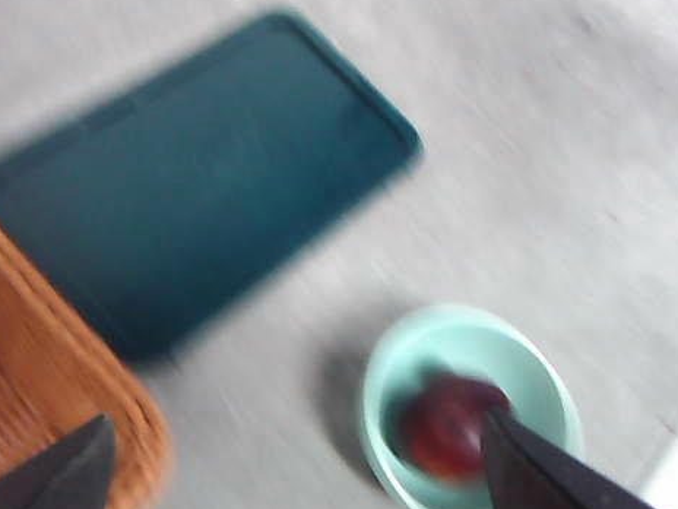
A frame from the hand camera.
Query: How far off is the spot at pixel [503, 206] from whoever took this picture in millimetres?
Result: Estimated at 492 mm.
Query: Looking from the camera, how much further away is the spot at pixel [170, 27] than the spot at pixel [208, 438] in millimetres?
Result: It's 111 mm farther away.
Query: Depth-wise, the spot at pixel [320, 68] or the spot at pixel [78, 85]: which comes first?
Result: The spot at pixel [78, 85] is in front.
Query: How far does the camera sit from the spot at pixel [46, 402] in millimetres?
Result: Estimated at 320 mm.
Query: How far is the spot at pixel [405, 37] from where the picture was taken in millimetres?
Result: Approximately 536 mm.
